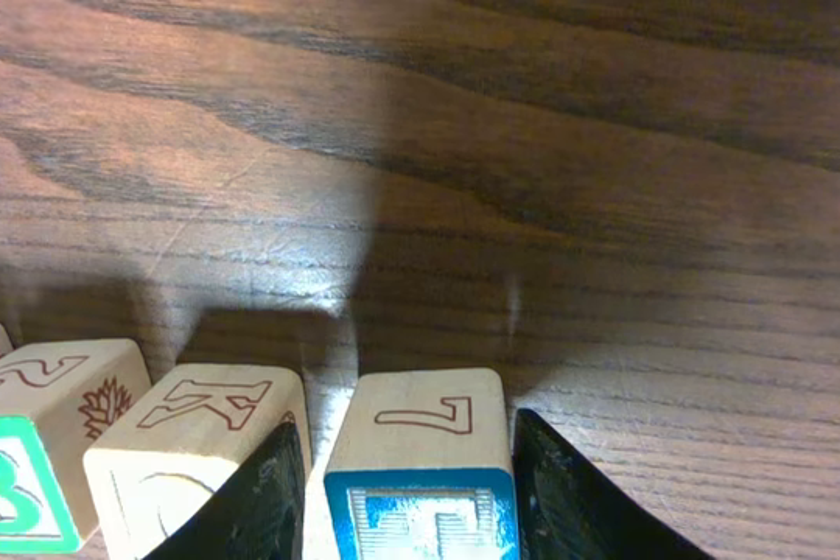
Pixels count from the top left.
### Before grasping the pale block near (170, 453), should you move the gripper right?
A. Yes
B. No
B

